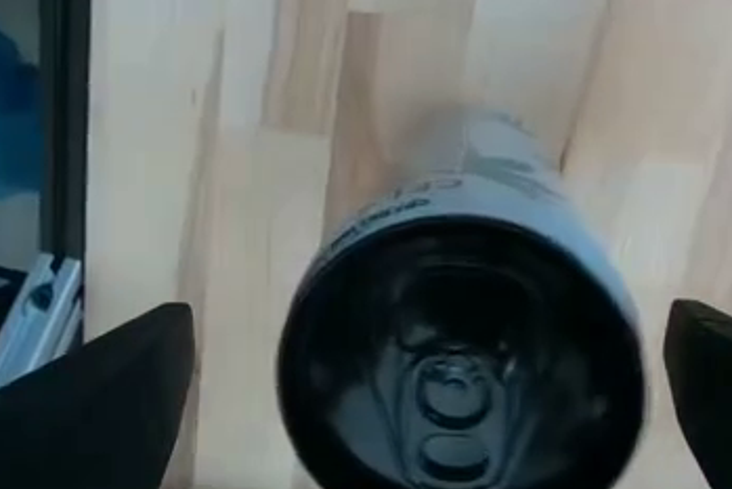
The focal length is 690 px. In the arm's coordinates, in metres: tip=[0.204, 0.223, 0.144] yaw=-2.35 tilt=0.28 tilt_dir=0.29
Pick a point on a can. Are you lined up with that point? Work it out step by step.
Can: pixel (460, 383)
Going straight down, the gripper lands at: (447, 349)
Offset right in the image ≈ 0.003 m
Offset up in the image ≈ -0.001 m
Image right, in the arm's axes = (cos(yaw), sin(yaw)) = (cos(-2.35), sin(-2.35)) = (-0.703, -0.711)
Image up, in the arm's axes = (-sin(yaw), cos(yaw)) = (0.711, -0.703)
Move = offset right × image right + offset up × image up = 0.003 × (-0.703, -0.711) + (-0.001) × (0.711, -0.703) = (-0.003, -0.001) m
Goal = tip + move = (0.204, 0.223) + (-0.003, -0.001) = (0.201, 0.222) m
Length of the move = √((-0.003)² + (-0.001)²) = 0.003 m
Lined up (within 0.02 m)? 0.003 < 0.02, so yes
